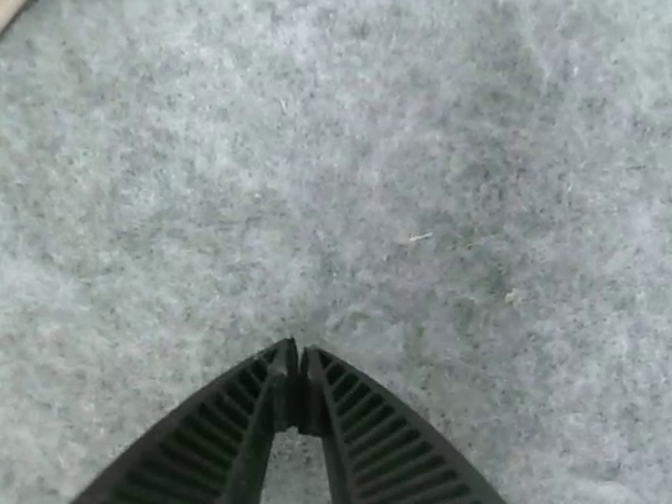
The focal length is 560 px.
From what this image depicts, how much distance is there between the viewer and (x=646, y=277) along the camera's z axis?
6.49 inches

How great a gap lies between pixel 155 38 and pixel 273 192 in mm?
49

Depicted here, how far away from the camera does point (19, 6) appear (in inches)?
5.35

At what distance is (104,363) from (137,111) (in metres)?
0.062

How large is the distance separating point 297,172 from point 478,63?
0.062m

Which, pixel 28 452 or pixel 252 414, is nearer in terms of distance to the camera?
pixel 252 414

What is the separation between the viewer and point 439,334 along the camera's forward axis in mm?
150

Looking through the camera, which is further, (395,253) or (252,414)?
(395,253)

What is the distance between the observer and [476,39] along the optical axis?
161 millimetres

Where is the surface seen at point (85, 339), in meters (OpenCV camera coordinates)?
(-0.059, 0.021, 0.133)

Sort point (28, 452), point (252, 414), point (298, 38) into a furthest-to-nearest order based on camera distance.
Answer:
point (298, 38), point (28, 452), point (252, 414)

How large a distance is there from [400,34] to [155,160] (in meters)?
0.075

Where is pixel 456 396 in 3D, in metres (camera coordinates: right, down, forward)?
(0.032, 0.038, 0.149)

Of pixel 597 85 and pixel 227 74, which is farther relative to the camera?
pixel 597 85

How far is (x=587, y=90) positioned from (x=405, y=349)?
9.4 cm

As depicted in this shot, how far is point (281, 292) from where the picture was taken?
0.469ft

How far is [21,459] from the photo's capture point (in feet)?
0.419

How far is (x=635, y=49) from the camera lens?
0.170m

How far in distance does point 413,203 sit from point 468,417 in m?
0.059

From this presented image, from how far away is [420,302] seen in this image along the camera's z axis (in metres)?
0.150

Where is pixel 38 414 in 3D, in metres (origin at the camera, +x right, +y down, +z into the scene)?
(-0.068, 0.037, 0.129)

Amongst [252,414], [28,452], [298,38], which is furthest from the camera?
[298,38]

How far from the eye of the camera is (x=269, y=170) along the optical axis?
0.147 m
